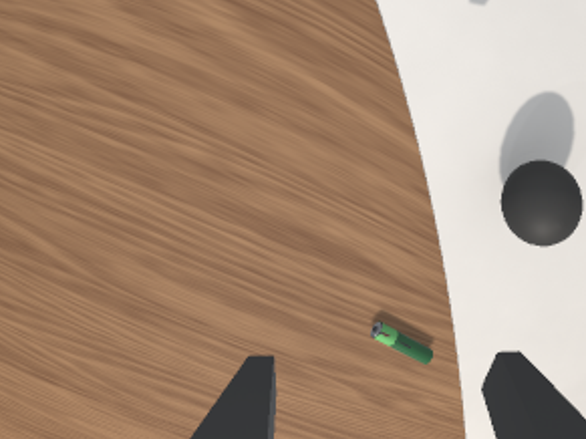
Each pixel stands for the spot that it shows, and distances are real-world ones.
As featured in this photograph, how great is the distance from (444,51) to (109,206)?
6.91 inches

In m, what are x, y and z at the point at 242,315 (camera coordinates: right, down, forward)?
(-0.029, 0.055, 0.235)

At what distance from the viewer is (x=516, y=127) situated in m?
0.172

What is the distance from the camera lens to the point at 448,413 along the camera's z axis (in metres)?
0.278

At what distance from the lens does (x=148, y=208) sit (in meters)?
0.203

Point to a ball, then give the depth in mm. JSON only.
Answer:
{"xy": [542, 202], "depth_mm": 151}

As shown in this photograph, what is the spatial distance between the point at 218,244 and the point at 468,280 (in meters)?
0.137

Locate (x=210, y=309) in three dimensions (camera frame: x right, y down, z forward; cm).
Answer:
(-4.8, 5.1, 23.3)

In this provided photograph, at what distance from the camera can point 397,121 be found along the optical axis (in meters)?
0.178

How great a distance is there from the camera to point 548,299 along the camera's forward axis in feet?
0.717

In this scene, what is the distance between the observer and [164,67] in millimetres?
169

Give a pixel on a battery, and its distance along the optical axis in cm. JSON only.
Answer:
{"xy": [401, 343], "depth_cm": 22.9}

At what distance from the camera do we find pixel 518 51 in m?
0.155

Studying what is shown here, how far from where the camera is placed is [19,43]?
16.0 centimetres
